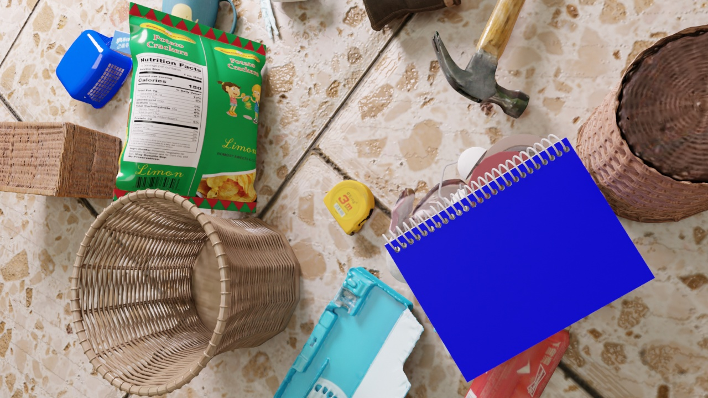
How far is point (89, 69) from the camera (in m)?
0.832
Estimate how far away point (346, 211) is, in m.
0.654
